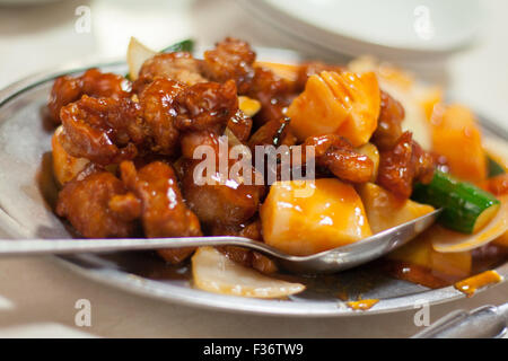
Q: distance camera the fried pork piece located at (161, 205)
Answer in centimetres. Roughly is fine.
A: 29 centimetres
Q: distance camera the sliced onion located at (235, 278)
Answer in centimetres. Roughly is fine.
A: 30 centimetres
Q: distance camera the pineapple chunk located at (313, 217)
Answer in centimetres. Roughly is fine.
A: 30 centimetres
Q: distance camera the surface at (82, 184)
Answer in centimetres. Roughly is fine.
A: 30 centimetres
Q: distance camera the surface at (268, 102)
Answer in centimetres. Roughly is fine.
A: 36 centimetres
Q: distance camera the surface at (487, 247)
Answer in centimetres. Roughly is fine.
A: 35 centimetres
